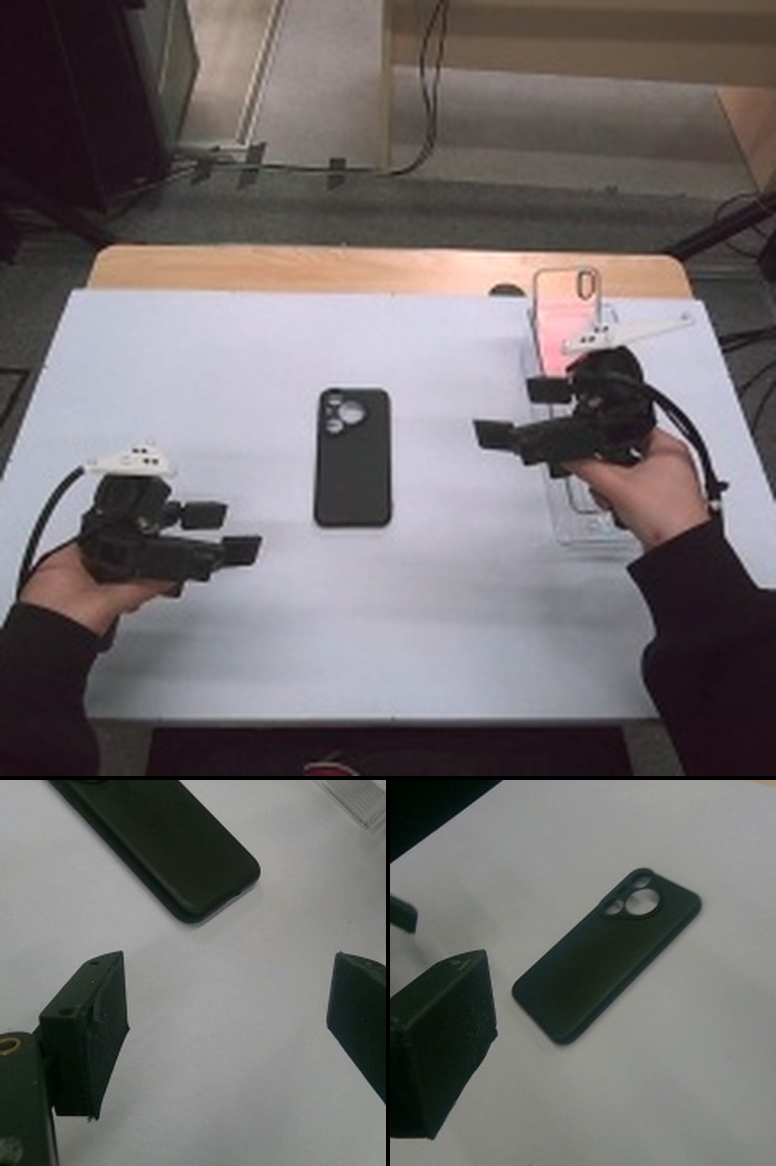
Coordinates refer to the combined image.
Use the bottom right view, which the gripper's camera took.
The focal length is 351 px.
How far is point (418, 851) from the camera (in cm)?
48.0
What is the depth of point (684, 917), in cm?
28.0
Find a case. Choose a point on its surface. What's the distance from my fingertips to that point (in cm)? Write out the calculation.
Where the fingertips would meet: at (646, 993), depth ~ 11.2 cm
Case: at (609, 964), depth ~ 27.4 cm
Forward = object depth - fingertip depth = 27.4 - 11.2 = 16.2 cm
Right of the fingertips ~ -1.7 cm
Down from the fingertips ~ -1.3 cm
Total distance = sqrt(forward**2 + right**2 + down**2) = sqrt(16.2**2 + (-1.7)**2 + (-1.3)**2) = 16.3 cm
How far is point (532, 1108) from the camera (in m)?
0.240
